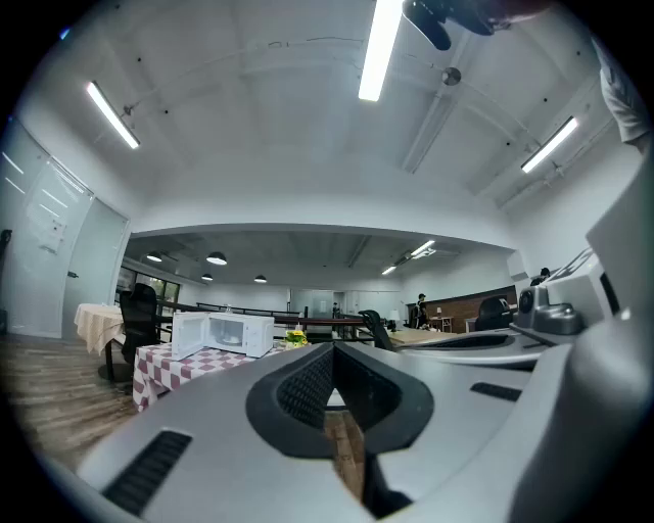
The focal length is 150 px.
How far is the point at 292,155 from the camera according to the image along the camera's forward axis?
2.200m

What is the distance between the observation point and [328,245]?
4.856 metres

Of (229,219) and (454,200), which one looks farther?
(454,200)

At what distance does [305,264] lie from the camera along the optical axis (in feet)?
19.660

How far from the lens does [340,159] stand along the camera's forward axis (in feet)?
7.247

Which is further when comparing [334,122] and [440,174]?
[440,174]

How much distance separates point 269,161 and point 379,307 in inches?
228.52

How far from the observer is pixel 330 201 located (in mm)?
2027

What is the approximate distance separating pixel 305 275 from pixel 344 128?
490.6cm

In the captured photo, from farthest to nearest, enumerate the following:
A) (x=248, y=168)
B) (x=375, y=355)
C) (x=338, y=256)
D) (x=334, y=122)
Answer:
(x=338, y=256)
(x=248, y=168)
(x=334, y=122)
(x=375, y=355)

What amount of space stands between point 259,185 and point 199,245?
4176 millimetres

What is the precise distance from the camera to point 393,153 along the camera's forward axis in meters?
2.112

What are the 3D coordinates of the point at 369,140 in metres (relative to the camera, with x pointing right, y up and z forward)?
(0.626, 1.906, 1.956)

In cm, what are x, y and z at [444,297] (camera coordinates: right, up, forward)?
(385.8, -112.7, 440.3)

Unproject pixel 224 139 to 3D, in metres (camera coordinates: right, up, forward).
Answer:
(-1.833, 2.199, 1.957)

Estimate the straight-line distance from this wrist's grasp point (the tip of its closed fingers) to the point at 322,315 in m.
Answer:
6.393

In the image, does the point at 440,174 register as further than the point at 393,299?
No

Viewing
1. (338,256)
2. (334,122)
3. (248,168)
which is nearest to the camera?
(334,122)

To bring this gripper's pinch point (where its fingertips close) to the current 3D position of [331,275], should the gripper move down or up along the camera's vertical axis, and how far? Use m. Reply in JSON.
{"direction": "down", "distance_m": 0.380}

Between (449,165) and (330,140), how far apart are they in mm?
2099

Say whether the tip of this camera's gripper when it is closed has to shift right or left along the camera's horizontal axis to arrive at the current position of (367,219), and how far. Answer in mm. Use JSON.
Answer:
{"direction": "right", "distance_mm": 510}

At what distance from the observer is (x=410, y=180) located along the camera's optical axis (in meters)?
2.226

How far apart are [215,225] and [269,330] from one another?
1.837 m

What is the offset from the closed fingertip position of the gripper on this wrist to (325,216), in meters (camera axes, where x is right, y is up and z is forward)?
(-0.049, 0.684, 1.853)

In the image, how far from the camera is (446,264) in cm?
452.0

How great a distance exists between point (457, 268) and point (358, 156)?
4511mm

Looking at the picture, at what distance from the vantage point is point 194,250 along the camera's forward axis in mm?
4615
